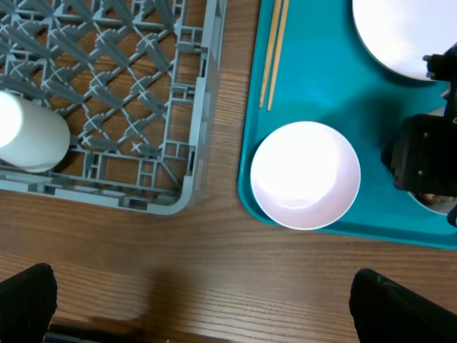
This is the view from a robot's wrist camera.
- Would an arrow drawn from the gripper pointing away from the small white cup at (14, 129) aim to the right or left?
- right
- Which answer, left or right, is the mistaken side of the gripper where the small white cup at (14, 129) sits in the camera view?
- right
